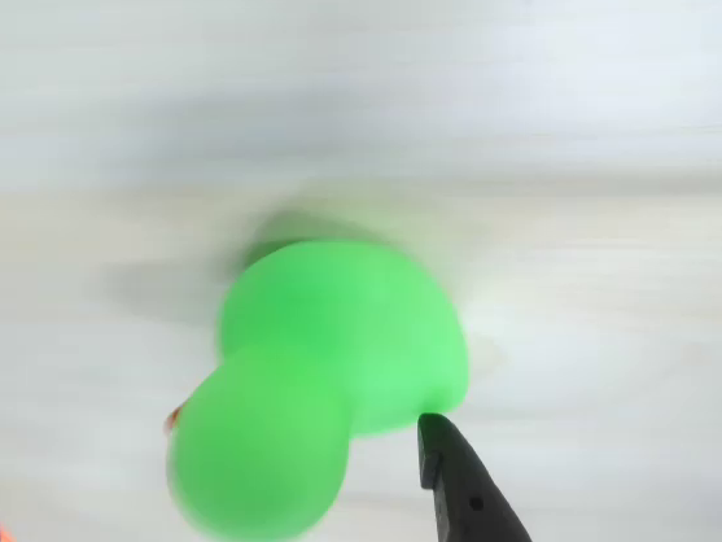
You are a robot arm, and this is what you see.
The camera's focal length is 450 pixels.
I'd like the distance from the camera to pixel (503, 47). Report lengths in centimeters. Around 12.4 cm.
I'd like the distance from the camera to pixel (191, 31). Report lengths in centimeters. Around 13.1 cm.
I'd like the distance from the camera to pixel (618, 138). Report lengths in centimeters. Around 12.8 cm.
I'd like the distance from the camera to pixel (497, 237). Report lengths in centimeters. Around 14.0 cm.
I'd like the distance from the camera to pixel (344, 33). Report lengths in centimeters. Around 12.7 cm.
